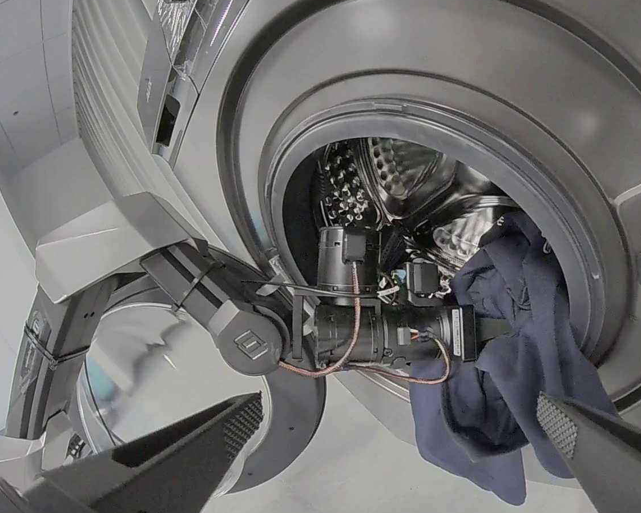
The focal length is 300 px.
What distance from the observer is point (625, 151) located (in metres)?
0.083

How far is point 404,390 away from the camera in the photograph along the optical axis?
15.47 inches

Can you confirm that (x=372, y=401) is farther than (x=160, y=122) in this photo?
Yes

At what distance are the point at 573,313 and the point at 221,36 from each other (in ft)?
1.075

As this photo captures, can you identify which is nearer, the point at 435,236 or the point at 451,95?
the point at 451,95

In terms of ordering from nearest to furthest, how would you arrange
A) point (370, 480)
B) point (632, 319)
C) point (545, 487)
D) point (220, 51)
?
point (632, 319) < point (220, 51) < point (545, 487) < point (370, 480)

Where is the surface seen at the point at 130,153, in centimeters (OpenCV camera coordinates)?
(-149.3, -75.7, 210.8)

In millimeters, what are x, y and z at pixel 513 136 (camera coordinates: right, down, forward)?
(95, -62, 122)

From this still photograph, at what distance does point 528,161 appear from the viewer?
11.9 cm

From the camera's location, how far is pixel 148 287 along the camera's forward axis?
1.207 feet

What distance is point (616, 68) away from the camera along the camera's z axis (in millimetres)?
68

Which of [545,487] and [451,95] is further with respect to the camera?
[545,487]

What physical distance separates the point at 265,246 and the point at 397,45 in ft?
0.988

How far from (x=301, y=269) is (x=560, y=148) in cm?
29.4

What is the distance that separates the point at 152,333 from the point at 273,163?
278 millimetres

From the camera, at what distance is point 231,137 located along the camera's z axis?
0.285 m

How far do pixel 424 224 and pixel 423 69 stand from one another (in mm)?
458

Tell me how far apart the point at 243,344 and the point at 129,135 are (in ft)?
7.613

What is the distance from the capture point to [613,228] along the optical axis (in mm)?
106

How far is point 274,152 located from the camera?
262mm

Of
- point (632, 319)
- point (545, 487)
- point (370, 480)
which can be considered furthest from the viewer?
point (370, 480)

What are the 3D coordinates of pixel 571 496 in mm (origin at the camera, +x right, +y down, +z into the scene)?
(371, 402, 283)

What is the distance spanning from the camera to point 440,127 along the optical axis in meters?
0.141
